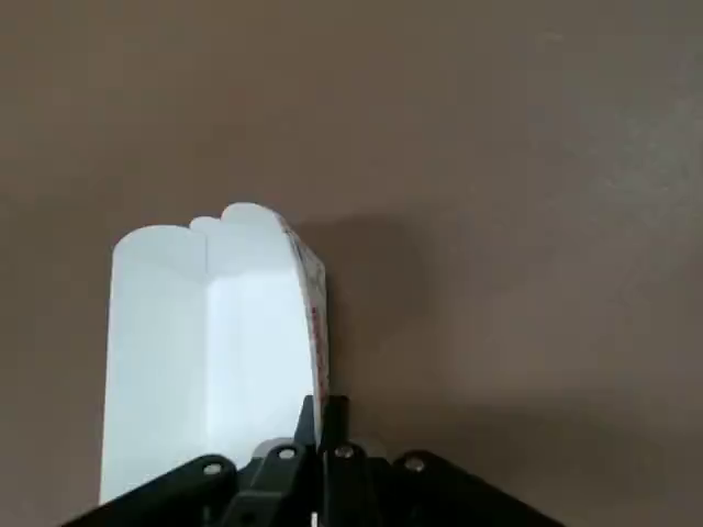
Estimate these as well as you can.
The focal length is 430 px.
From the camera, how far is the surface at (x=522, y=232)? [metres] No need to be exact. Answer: 0.16 metres
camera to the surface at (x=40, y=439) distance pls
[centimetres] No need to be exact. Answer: 24 centimetres
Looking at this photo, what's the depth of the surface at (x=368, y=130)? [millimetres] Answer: 184 millimetres
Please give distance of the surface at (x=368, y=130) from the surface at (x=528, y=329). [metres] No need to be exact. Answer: 0.10 metres
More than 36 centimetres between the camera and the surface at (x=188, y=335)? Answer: Nope
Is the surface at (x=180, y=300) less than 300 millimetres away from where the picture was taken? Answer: Yep
